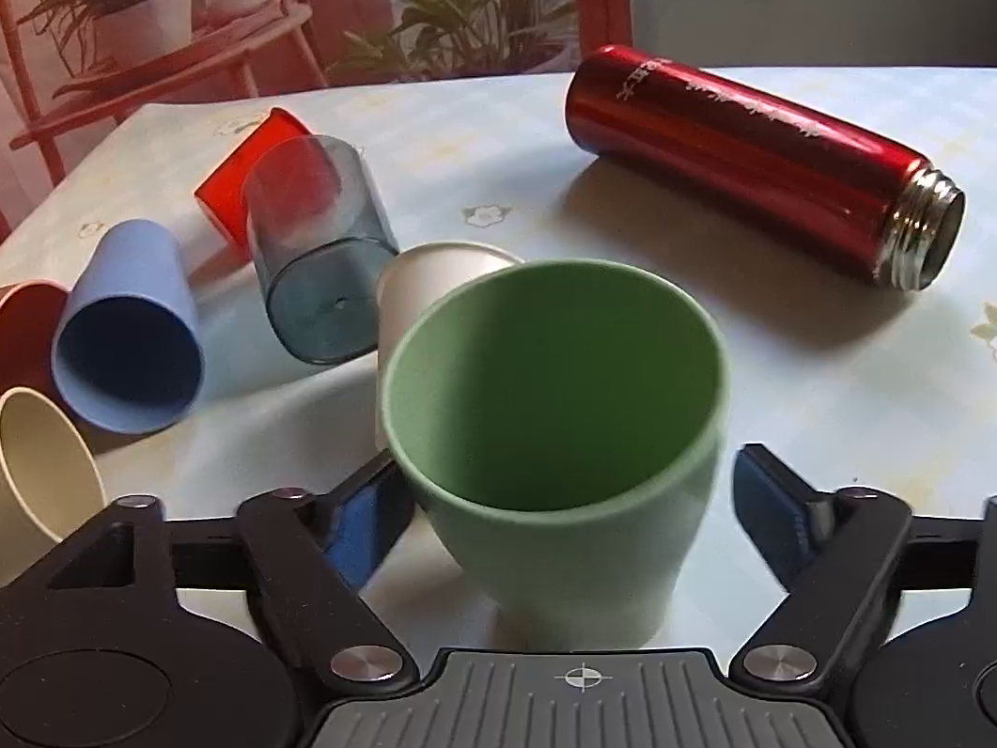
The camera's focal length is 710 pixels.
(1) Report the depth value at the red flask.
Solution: 10.3 in.
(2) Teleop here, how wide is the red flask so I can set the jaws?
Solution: 2.0 in.
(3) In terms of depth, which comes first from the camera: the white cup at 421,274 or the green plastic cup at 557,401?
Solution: The green plastic cup.
